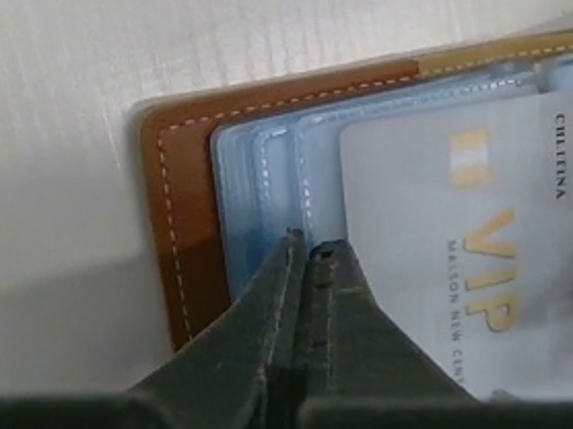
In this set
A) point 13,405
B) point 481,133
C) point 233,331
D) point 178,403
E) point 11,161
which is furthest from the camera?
point 481,133

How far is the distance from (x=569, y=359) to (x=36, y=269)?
4.66 inches

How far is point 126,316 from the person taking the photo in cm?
15.1

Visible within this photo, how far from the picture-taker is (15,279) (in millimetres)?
140

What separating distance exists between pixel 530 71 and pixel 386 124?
0.037m

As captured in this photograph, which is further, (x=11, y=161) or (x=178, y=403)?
(x=11, y=161)

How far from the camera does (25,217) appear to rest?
0.452ft

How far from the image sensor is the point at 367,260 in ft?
0.513

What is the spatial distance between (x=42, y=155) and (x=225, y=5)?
4.0 cm

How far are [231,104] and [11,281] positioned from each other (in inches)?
1.89

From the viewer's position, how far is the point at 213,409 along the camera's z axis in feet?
0.248

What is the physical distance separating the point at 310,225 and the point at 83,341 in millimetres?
45

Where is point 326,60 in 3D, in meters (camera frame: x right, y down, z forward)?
(0.008, -0.030, 0.154)

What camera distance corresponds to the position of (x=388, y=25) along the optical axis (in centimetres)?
15.7

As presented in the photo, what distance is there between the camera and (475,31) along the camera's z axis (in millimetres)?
167

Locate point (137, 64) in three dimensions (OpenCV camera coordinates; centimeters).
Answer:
(-2.5, -2.6, 13.8)

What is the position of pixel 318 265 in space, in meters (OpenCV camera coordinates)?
(0.005, 0.008, 0.127)

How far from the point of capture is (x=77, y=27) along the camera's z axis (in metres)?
0.132

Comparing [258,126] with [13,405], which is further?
[258,126]

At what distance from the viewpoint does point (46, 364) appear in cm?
14.7

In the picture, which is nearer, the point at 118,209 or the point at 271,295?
the point at 271,295

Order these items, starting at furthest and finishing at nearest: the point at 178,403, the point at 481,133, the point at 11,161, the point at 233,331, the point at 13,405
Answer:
the point at 481,133, the point at 11,161, the point at 233,331, the point at 178,403, the point at 13,405

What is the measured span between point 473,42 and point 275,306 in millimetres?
87
